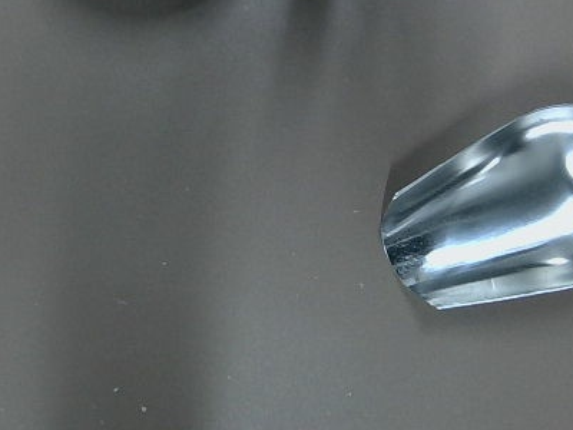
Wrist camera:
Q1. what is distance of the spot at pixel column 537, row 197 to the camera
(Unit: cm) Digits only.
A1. 36

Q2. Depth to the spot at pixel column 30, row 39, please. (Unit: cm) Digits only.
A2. 38

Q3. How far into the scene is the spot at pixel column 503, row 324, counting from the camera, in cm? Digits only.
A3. 39

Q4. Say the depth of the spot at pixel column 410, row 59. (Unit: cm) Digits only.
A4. 38

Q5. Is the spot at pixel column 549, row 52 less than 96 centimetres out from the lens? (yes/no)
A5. Yes

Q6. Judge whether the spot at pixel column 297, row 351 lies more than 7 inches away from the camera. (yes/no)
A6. Yes

